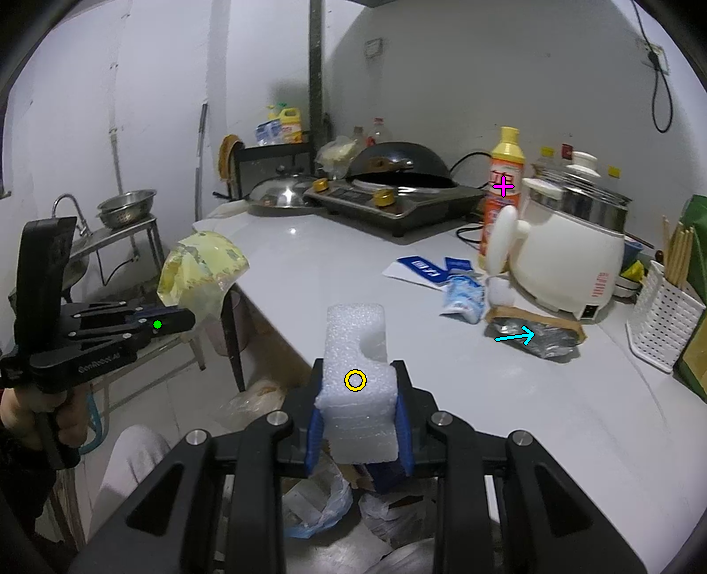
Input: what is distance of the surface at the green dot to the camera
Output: It's about 171 millimetres away.
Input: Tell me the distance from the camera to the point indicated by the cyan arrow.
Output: I'd estimate 245 millimetres.
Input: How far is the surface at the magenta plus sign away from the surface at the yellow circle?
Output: Roughly 371 millimetres in a straight line.
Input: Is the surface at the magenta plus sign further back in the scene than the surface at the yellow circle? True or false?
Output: True.
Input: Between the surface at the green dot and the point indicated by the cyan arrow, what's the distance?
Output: I'd say 355 millimetres.
